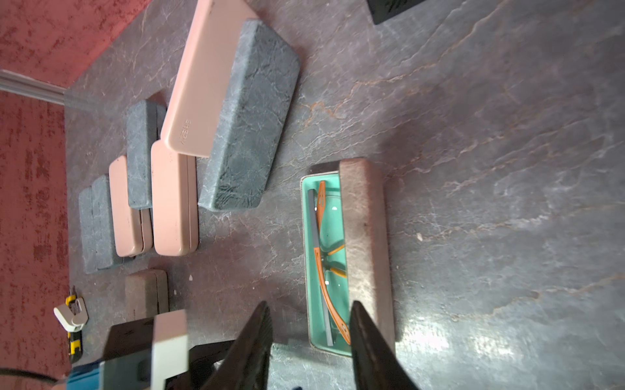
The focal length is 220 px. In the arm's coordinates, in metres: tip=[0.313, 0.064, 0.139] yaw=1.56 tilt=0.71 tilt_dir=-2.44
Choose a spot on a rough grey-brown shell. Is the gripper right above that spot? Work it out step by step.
Rough grey-brown shell: pixel (365, 236)
Spot straight below the gripper: (361, 269)
Error right in the picture ≈ 0.003 m
Error up in the picture ≈ 0.023 m
Picture right, in the arm's axes = (cos(yaw), sin(yaw)) = (cos(1.56), sin(1.56)) = (0.011, 1.000)
Picture up, in the arm's axes = (-sin(yaw), cos(yaw)) = (-1.000, 0.011)
Move = error right × picture right + error up × picture up = 0.003 × (0.011, 1.000) + 0.023 × (-1.000, 0.011) = (-0.023, 0.003) m
New position = tip + move = (0.313, 0.064) + (-0.023, 0.003) = (0.290, 0.067) m
Distance to move = √((-0.023)² + 0.003²) = 0.023 m
Lined up (within 0.02 m)? 0.023 ≥ 0.02, so no
